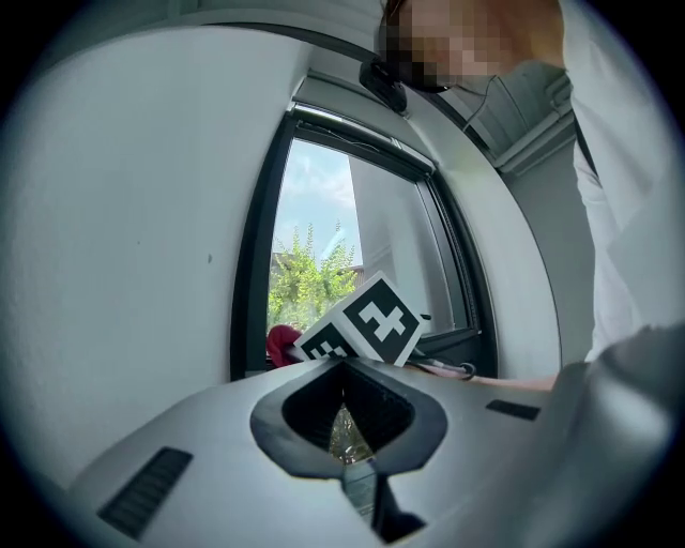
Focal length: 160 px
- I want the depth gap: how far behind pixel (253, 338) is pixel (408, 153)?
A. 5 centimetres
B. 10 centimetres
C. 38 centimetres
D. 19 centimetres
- C
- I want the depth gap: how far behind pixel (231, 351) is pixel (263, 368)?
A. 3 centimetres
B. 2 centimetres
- A
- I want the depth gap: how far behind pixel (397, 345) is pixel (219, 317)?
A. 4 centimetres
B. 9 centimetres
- A
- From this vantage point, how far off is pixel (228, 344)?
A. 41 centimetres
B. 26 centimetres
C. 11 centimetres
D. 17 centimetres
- D
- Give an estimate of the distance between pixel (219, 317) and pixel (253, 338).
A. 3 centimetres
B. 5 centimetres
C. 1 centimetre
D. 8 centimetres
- D
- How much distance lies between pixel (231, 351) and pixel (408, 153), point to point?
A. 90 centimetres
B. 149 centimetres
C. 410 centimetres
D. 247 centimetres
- A
